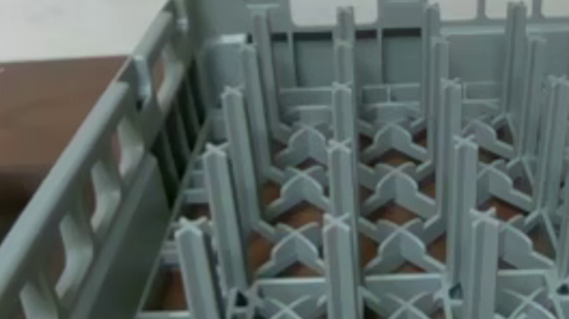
Out of point (289, 115) and point (132, 313), closest to the camera is point (132, 313).
From point (289, 115) to point (233, 7) it is 83 mm.
Point (229, 298) lies at roughly 334 mm from the camera.
From where the picture was taken, point (356, 298) is about 283 mm away.
Point (233, 7) is more remote from the camera than point (421, 270) by 138 mm.
The actual distance between point (421, 270) and point (229, 298) is close to 95 mm.
Going straight from point (132, 313) to point (554, 188) covers 224 mm.
